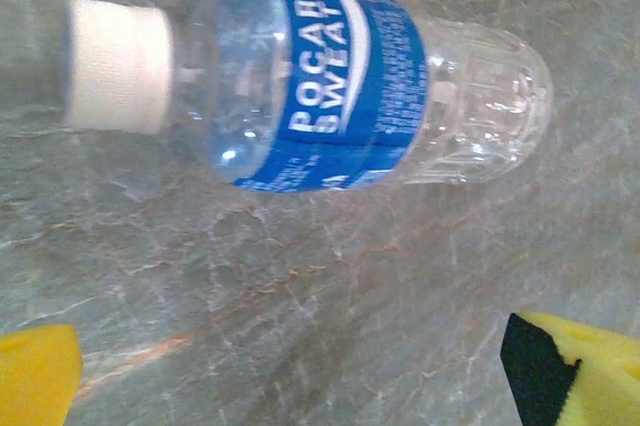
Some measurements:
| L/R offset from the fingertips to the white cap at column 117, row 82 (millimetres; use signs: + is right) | -37 |
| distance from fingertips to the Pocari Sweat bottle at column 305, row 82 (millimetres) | 57 |
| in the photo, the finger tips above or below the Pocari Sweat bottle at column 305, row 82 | below |
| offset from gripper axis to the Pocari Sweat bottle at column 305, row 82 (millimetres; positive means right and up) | (3, 48) |
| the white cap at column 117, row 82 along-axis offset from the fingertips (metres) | 0.022 |
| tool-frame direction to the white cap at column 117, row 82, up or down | up |
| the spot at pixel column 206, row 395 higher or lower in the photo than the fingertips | lower |
